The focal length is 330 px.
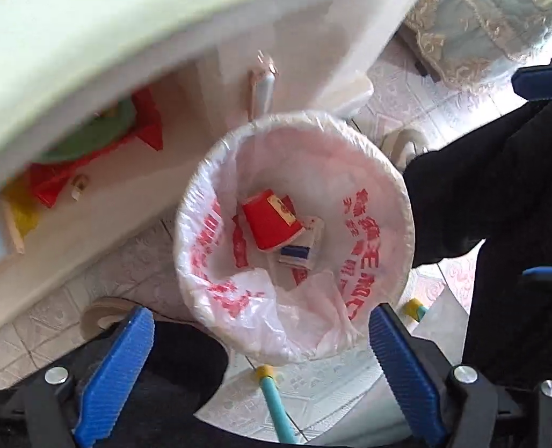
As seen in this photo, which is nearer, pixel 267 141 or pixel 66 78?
pixel 66 78

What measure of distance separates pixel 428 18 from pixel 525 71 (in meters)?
0.481

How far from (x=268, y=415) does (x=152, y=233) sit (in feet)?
1.296

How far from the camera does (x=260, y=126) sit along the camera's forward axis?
12.87 inches

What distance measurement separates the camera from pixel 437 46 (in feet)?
1.545

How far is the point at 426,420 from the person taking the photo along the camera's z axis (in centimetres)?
6.5

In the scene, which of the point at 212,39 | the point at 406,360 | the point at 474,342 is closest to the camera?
the point at 406,360

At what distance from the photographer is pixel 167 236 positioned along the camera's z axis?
552 millimetres

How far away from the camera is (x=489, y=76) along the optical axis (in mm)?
442

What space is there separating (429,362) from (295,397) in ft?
1.786

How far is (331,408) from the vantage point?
54.9 cm

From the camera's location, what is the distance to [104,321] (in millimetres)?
454

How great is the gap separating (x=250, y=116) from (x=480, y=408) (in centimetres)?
35.1

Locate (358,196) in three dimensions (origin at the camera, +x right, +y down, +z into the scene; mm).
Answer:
(106, -35, 413)

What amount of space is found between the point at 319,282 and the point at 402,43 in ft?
1.909

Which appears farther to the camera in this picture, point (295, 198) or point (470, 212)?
point (295, 198)

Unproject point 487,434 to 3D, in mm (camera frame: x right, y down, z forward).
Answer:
(47, 46, 49)

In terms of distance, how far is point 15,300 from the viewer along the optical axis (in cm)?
41.3

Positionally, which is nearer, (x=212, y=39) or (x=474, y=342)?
(x=212, y=39)

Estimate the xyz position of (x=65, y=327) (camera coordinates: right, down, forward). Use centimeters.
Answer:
(-39.5, 19.8, 51.1)

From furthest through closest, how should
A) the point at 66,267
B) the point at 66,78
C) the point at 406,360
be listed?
the point at 66,267
the point at 66,78
the point at 406,360

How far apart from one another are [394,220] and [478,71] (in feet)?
1.111

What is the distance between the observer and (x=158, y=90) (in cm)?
46.4
